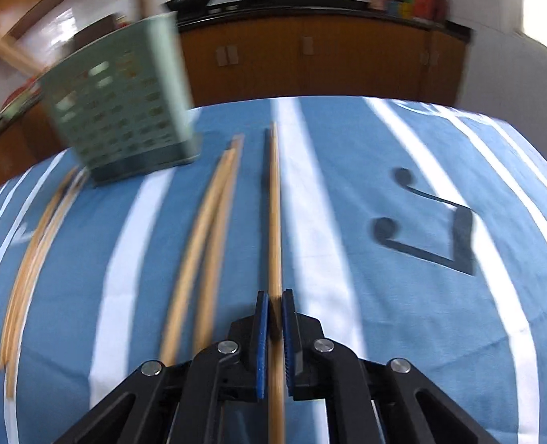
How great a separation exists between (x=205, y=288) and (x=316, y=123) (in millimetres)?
214

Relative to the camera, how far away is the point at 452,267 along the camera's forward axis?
0.133m

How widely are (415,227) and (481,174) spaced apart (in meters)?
0.146

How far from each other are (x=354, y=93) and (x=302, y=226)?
56.58 inches

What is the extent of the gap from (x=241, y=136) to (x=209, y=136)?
37mm

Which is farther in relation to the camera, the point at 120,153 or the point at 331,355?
the point at 120,153

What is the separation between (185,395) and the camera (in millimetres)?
52

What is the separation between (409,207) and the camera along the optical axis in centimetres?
17.0

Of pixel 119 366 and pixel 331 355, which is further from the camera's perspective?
pixel 119 366

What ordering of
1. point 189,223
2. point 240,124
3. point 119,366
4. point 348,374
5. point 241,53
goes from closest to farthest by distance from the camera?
point 348,374 < point 119,366 < point 189,223 < point 240,124 < point 241,53

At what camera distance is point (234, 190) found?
194 mm

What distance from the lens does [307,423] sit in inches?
3.42

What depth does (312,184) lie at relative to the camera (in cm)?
19.2

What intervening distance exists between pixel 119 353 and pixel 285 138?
0.231 meters

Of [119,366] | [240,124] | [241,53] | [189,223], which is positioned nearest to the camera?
[119,366]

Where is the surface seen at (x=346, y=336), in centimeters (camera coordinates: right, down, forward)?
(3.8, 5.9, 11.5)

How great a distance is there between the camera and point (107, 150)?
0.645 feet

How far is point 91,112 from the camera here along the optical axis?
16.1cm

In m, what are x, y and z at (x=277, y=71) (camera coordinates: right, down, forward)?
(0.019, -0.809, 1.150)

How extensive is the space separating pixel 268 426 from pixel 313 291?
0.254ft

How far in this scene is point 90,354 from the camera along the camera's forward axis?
4.29 inches

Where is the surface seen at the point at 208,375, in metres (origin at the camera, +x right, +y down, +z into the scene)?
(-0.020, 0.046, 0.062)
